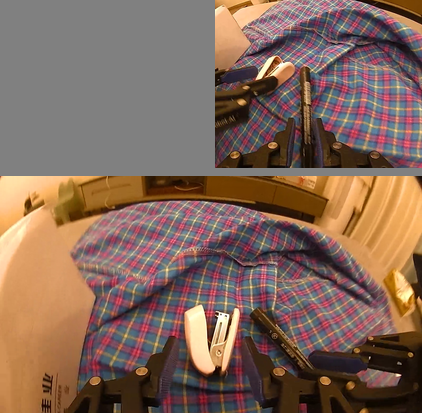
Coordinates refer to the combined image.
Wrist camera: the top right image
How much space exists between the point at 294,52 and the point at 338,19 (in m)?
0.094

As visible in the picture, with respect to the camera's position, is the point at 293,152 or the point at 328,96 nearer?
the point at 293,152

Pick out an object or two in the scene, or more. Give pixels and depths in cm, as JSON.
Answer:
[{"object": "stapler", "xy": [284, 70], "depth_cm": 15.9}, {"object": "black marker", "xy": [305, 90], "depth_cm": 13.2}]

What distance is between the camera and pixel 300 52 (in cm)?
20.6

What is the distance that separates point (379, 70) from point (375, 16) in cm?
7.3

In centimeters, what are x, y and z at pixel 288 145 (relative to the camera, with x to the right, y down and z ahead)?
(-1.9, 4.2, 7.5)

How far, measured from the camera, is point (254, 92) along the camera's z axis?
0.388ft

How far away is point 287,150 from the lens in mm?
70

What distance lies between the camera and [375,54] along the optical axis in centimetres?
17.3

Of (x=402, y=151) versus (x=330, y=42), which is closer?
(x=402, y=151)

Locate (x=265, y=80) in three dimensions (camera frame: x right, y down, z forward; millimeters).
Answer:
(-61, -4, 135)

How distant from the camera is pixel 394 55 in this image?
0.516 ft

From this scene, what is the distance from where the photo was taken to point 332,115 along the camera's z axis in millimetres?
139

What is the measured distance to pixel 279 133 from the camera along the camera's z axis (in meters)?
0.088

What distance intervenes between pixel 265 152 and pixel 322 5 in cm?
31.6

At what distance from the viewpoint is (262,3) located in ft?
5.740

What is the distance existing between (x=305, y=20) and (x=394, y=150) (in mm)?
209

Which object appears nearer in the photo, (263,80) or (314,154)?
(314,154)
